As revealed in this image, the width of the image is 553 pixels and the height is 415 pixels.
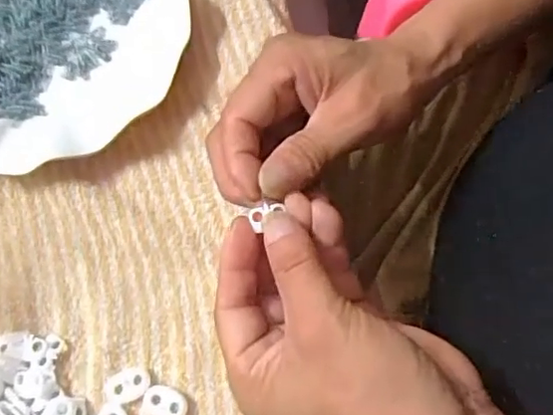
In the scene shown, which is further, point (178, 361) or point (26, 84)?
point (26, 84)

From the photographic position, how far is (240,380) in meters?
0.249

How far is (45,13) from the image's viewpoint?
34.8 centimetres

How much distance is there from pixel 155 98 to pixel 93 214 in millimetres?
76

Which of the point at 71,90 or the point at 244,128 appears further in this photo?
the point at 71,90

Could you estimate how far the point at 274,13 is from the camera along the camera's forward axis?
14.50 inches

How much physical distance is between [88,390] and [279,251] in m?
0.129

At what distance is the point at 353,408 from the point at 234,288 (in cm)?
7.5

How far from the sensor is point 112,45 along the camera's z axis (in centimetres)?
35.0

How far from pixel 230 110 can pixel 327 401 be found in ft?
0.454

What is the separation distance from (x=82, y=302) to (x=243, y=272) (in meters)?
0.100

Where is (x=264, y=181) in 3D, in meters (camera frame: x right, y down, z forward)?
(-0.006, -0.012, 0.270)

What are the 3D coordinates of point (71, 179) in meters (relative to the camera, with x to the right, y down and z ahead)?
(-0.117, -0.016, 0.317)

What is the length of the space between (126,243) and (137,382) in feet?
0.247

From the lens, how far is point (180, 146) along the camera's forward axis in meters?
0.334

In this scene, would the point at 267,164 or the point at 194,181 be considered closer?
the point at 267,164

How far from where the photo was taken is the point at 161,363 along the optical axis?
295 mm

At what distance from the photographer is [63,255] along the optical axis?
0.311m

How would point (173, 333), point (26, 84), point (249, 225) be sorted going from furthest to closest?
point (26, 84) → point (173, 333) → point (249, 225)

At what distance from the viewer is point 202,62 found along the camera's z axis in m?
0.345

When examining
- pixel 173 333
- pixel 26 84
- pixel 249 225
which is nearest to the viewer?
pixel 249 225

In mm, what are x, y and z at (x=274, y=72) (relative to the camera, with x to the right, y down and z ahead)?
(-1, -65, 271)

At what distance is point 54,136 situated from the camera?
0.323 metres
